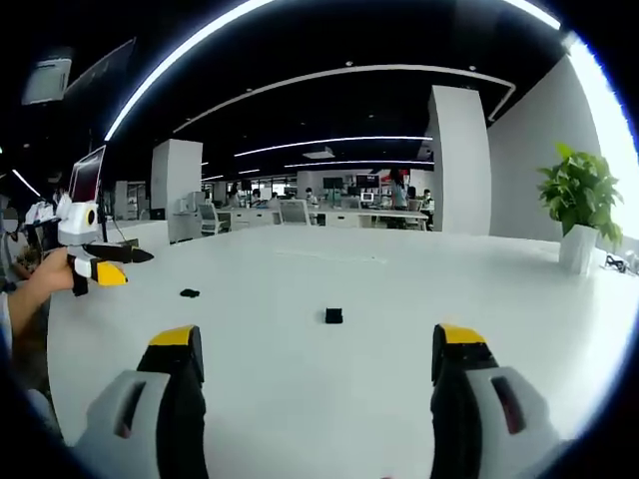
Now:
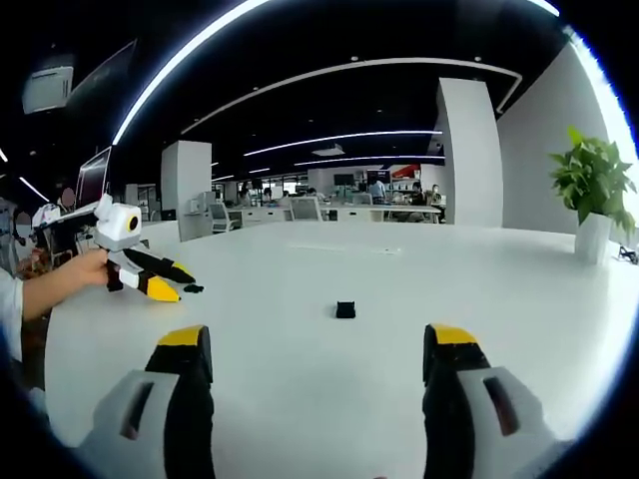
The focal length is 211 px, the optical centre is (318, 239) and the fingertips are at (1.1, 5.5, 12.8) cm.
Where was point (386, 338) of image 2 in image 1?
[373, 343]
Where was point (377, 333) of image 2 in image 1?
[365, 338]
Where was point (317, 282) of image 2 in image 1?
[306, 289]
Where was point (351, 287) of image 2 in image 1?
[340, 294]
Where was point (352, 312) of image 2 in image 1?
[340, 318]
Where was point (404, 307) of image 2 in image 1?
[391, 314]
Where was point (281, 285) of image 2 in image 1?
[272, 291]
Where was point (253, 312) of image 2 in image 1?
[246, 317]
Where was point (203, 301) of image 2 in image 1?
[199, 306]
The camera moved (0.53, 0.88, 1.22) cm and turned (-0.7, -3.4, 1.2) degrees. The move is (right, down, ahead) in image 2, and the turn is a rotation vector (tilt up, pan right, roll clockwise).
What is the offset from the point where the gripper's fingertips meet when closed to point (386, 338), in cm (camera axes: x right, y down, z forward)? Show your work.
In image 1: (373, 343)
Lens distortion: too large to triangulate
Depth by eye ≈ 18.1 cm
Right of the camera ≈ 6.7 cm
Down from the camera ≈ 9.7 cm
From the fingertips = (right, down, depth) - fingertips = (6.7, 9.7, 18.1) - (1.1, 5.5, 12.8) = (5.6, 4.2, 5.3) cm
Would the fingertips close on that exact spot? no
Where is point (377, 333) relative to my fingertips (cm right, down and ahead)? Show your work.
In image 1: (365, 338)
Lens distortion: small
Without the rotation = (365, 338) rotated by (0.7, 3.4, -1.2) degrees = (380, 335)
Disparity in x = 380 - 377 = 3 px, too small to triangulate
Depth by eye ≈ 19.0 cm
Right of the camera ≈ 6.0 cm
Down from the camera ≈ 9.5 cm
From the fingertips = (right, down, depth) - fingertips = (6.0, 9.5, 19.0) - (1.1, 5.5, 12.8) = (4.9, 4.0, 6.2) cm
Would the fingertips close on that exact spot? no
